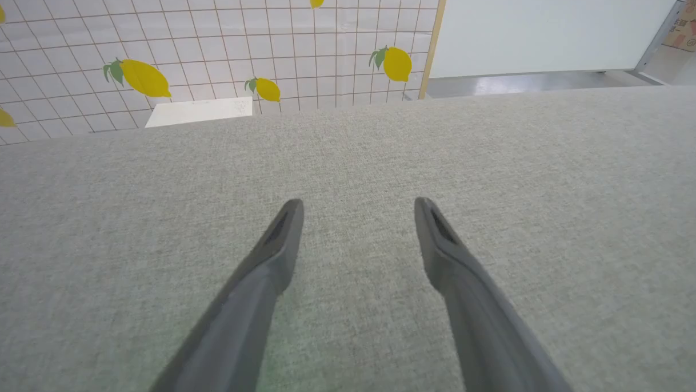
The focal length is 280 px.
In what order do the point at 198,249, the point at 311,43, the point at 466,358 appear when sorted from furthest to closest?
the point at 311,43 → the point at 198,249 → the point at 466,358

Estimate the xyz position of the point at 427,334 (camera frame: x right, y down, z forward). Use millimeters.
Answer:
(28, 50, 101)

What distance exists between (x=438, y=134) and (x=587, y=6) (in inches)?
48.77

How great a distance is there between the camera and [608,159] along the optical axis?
7.19 inches

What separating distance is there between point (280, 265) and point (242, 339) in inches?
0.97

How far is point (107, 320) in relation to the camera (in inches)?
4.01

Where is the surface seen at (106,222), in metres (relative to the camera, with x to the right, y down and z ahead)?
(-0.121, 0.013, 0.136)

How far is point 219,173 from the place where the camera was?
6.53 inches

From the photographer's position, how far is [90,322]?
10.1 cm

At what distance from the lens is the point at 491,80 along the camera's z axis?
41.18 inches

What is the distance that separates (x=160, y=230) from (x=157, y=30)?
0.614 metres

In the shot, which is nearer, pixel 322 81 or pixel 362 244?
pixel 362 244

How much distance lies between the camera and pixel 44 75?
538mm

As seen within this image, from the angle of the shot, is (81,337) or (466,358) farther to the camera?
(81,337)

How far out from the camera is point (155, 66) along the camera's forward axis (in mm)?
584

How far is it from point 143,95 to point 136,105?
0.109 ft

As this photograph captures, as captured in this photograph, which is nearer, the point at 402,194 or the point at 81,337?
the point at 81,337

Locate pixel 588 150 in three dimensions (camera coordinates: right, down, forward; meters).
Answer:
(0.169, -0.032, 0.190)

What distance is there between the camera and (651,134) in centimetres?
21.4

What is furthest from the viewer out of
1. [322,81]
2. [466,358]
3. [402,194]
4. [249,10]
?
[322,81]

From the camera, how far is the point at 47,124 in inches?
23.93

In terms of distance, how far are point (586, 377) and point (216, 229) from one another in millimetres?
157

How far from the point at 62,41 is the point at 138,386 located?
0.748 meters
